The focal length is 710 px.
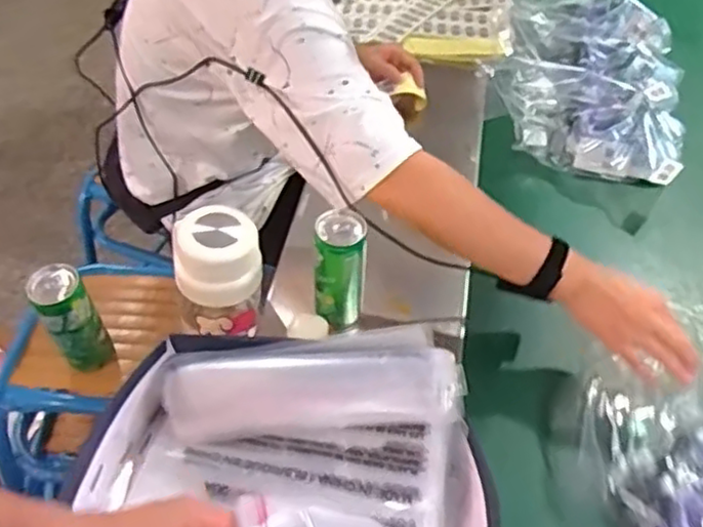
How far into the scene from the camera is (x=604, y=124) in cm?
102.4

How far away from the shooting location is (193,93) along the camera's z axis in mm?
921

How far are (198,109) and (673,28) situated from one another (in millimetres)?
854

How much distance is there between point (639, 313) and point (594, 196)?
0.331 m

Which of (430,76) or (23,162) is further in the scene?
(23,162)

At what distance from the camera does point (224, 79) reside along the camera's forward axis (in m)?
0.865

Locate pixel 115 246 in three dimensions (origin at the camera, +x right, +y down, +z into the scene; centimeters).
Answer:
(-44.6, -3.2, 133.4)

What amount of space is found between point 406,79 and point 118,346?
1.880 ft

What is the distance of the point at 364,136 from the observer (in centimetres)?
75.9

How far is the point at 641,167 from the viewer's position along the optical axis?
98.7cm

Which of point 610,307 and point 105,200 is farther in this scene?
point 105,200

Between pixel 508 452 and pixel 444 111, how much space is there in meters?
0.538

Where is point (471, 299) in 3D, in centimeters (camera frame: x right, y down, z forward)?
(15.0, 4.5, 87.9)

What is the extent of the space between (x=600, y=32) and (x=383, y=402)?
84.9 centimetres

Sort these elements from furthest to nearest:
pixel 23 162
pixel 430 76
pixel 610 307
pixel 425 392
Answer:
pixel 23 162, pixel 430 76, pixel 610 307, pixel 425 392

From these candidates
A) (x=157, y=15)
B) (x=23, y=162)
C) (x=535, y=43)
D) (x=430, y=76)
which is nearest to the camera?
(x=157, y=15)

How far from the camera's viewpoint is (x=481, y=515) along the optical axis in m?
0.607

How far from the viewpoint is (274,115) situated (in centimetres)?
82.5

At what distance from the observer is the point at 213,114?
3.092 feet

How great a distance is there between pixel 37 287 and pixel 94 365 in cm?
13.1

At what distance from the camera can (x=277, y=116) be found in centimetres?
82.2

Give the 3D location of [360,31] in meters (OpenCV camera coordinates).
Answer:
(0.015, -0.404, 1.227)

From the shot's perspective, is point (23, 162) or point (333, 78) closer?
point (333, 78)
